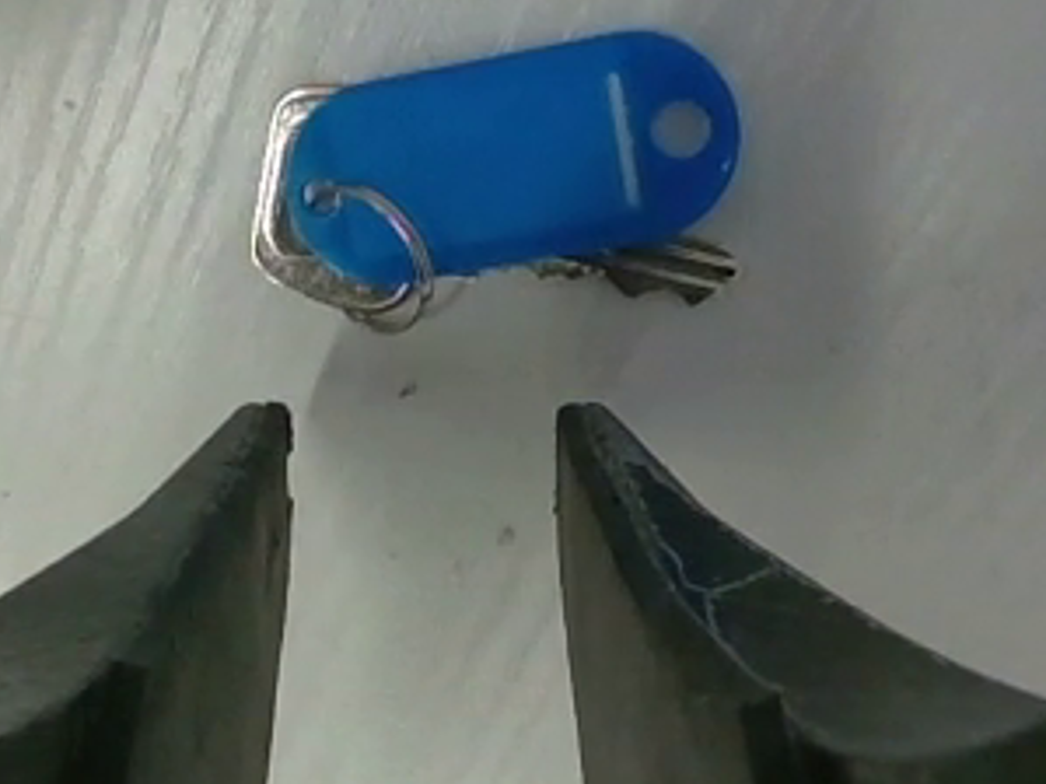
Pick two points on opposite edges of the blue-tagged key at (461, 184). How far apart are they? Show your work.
True size ≈ 5.2 cm
Edge pixels: (255, 204), (739, 159)
Apparent size = √((739 - 255)² + (204 - 159)²) = 486 px
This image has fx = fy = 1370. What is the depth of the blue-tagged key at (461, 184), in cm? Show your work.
Depth = focal length × true size / apparent size = 1370 × 5.2 / 486 = 14.7 cm
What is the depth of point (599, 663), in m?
0.108
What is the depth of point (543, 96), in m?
0.139
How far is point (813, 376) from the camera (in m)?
0.146
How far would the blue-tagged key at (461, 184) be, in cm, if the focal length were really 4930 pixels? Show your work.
Depth = focal length × true size / apparent size = 4930 × 5.2 / 486 = 52.7 cm
